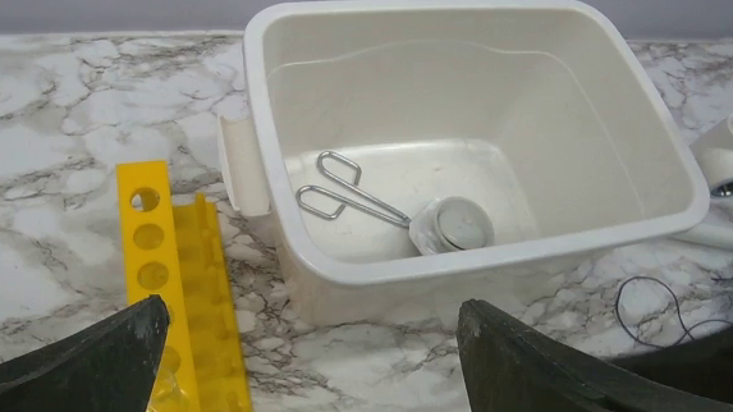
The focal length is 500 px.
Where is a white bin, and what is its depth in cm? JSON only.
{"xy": [514, 105], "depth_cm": 53.1}
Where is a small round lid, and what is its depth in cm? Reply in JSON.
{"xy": [463, 224], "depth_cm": 49.6}
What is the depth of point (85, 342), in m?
0.108
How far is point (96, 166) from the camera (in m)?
0.489
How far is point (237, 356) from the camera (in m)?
0.424
